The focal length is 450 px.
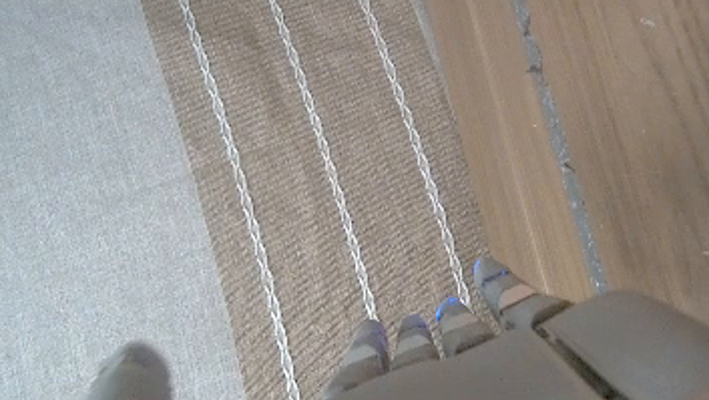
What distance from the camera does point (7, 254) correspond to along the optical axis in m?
0.539

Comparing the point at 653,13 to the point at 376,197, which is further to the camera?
the point at 376,197

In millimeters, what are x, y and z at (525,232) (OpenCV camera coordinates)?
(139, 25, 353)

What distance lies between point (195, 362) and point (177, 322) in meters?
0.045

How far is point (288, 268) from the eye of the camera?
0.500 meters

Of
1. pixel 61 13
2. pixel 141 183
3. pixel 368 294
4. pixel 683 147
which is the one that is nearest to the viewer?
pixel 683 147

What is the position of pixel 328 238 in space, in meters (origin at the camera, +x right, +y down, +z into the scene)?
(-0.027, 0.041, 0.503)

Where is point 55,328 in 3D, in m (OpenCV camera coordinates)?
(-0.324, 0.132, 0.511)

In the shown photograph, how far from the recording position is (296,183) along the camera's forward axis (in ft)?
1.711

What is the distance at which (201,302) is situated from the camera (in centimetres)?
50.0

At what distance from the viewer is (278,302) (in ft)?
1.612

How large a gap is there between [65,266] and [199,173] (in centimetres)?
17.4

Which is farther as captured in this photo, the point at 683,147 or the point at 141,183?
the point at 141,183

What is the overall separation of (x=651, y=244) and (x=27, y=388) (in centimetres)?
59.7

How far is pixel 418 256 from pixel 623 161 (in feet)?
0.999

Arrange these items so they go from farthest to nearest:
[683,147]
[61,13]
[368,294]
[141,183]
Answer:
[61,13] → [141,183] → [368,294] → [683,147]

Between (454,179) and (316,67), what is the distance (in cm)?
20.4

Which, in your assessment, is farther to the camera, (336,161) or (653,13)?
(336,161)

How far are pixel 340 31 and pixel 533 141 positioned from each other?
12.96 inches

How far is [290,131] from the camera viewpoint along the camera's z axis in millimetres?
537

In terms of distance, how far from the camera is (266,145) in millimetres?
536

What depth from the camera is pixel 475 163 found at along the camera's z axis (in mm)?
467

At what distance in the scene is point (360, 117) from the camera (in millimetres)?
533
